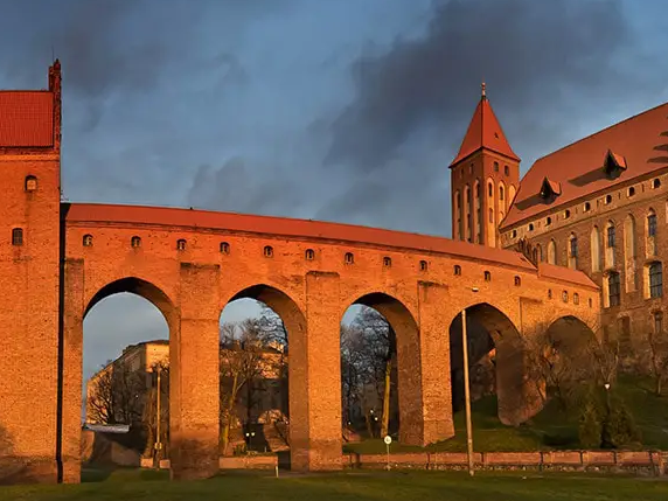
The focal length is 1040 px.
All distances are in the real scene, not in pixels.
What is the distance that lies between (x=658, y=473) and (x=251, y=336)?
3967 cm

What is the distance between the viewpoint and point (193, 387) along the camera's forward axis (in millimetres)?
44902

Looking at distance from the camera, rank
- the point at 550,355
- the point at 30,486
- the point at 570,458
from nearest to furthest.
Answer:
the point at 30,486 → the point at 570,458 → the point at 550,355

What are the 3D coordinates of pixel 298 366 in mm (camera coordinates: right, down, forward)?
(-1693, 5464, 48964)

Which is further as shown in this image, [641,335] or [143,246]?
[641,335]

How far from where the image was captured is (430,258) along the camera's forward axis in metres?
54.3

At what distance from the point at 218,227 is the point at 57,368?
995 cm

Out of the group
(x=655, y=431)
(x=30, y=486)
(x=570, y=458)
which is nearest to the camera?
(x=30, y=486)

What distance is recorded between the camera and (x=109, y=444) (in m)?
63.5

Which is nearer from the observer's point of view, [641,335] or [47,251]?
[47,251]

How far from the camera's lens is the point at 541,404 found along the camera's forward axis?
57.5 m

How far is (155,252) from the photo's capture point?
45.5 metres

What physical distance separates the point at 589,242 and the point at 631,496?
156 feet

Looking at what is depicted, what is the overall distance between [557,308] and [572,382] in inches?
293

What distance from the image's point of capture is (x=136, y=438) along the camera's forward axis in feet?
212

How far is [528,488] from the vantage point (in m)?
25.5

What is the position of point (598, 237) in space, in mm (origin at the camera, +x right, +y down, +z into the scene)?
(17415, -847, 68638)

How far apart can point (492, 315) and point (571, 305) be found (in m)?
7.73

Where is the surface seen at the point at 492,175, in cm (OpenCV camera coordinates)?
(1197, -566, 7867)

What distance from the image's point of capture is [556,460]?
39074mm

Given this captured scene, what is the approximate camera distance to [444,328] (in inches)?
2096

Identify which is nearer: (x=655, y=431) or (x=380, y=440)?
(x=655, y=431)

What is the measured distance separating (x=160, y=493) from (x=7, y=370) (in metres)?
18.1
